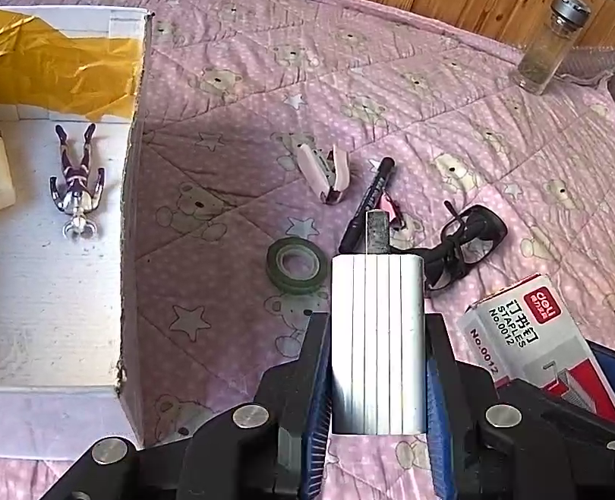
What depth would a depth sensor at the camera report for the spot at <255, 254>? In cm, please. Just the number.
36.4
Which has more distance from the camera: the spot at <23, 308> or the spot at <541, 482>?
spot at <23, 308>
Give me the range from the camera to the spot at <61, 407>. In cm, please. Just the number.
16.3
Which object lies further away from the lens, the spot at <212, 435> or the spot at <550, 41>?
spot at <550, 41>
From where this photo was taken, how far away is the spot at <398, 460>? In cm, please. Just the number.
28.9
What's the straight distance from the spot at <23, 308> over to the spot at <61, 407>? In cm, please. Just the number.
15.7
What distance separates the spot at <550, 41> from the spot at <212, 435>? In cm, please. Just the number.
80.1
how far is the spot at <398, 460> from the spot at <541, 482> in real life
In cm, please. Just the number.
25.2
